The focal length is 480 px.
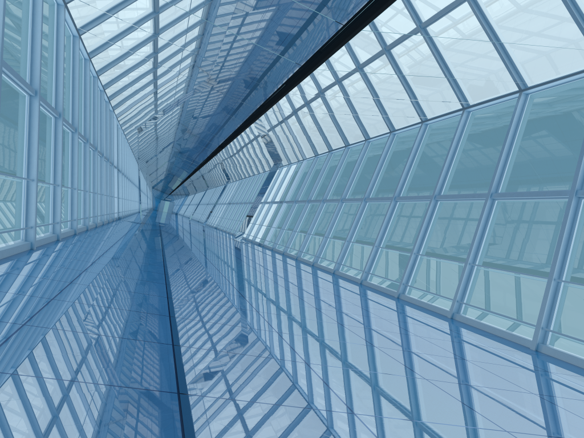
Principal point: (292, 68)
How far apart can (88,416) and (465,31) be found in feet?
19.0

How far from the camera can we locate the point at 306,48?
24.5 feet

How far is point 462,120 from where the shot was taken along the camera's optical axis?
1176 centimetres

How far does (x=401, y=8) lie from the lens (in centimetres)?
569

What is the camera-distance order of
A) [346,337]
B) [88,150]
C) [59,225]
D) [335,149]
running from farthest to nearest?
[335,149]
[88,150]
[59,225]
[346,337]

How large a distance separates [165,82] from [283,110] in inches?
135

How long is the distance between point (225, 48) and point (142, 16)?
1672 millimetres

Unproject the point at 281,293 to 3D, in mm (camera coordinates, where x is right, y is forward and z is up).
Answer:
(-159, 7297, -3407)

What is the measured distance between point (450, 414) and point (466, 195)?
734 centimetres

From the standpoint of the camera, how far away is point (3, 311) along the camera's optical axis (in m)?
3.49

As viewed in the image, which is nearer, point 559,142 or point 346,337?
point 346,337

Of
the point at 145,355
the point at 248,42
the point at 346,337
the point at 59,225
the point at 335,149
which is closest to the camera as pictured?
the point at 145,355

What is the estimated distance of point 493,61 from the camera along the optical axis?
25.8 feet

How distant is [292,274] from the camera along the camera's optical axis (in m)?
11.0

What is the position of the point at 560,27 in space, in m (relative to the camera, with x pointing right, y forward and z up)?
(3.53, 6.33, 0.54)

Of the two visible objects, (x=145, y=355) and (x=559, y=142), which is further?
(x=559, y=142)

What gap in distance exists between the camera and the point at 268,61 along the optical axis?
8567 millimetres

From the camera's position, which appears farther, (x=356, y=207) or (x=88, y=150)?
(x=356, y=207)

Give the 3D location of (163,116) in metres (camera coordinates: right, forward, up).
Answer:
(-4.71, 17.77, -1.77)

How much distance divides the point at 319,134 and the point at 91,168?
1416 centimetres

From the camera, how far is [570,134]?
4667cm

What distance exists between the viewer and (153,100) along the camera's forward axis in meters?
15.7

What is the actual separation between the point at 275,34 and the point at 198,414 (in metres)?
5.54
